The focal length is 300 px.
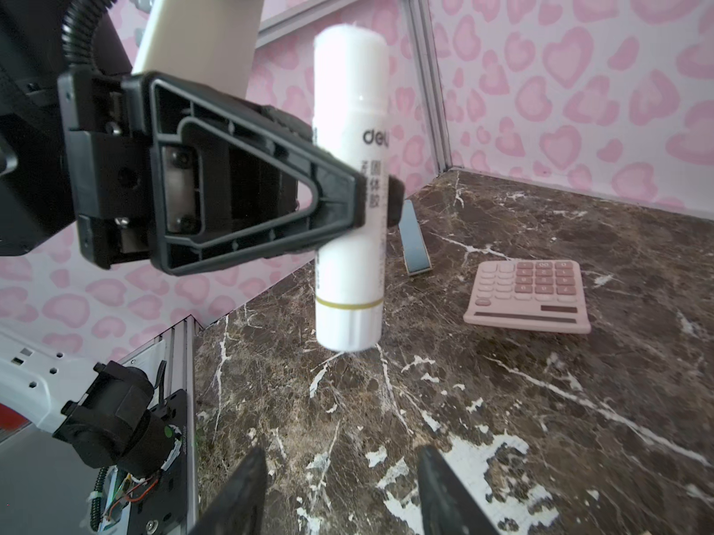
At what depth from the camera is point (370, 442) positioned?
33.3 centimetres

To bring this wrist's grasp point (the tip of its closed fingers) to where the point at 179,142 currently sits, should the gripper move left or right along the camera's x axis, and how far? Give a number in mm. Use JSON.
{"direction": "left", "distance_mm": 53}

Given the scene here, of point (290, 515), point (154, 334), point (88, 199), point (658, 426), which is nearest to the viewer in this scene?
point (88, 199)

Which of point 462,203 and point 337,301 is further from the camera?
point 462,203

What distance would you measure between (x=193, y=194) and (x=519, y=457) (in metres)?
0.330

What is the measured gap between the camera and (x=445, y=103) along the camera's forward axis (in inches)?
28.78

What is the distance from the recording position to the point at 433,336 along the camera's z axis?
16.15 inches

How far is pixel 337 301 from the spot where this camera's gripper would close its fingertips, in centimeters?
4.1

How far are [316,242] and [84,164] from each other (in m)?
0.082

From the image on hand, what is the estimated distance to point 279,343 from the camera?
0.502 meters

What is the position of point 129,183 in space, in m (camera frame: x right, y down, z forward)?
(-0.083, -0.029, 0.105)

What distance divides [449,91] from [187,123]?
2.438 ft

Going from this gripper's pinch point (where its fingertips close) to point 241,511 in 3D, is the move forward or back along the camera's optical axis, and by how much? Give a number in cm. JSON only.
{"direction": "back", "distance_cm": 2.7}

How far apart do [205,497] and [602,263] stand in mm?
567

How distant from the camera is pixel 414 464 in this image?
304 millimetres

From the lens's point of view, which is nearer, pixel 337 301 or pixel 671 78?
pixel 337 301

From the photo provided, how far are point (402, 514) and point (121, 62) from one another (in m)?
0.376

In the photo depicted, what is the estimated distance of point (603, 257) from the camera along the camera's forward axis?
0.416 meters

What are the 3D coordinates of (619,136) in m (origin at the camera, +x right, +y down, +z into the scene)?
(0.393, -0.185, 0.477)

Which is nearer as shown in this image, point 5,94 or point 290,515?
point 5,94

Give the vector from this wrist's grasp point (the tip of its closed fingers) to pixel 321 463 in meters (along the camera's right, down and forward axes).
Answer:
(-0.034, 0.155, 0.239)

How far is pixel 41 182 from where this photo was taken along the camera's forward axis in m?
0.160

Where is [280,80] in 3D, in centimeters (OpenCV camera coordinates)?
(-15.4, -34.9, 59.2)

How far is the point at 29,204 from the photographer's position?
0.505ft

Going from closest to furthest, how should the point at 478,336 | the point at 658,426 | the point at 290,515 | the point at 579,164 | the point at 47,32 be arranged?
the point at 47,32 < the point at 658,426 < the point at 290,515 < the point at 478,336 < the point at 579,164

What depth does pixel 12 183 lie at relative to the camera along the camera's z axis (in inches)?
5.78

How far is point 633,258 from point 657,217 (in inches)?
3.52
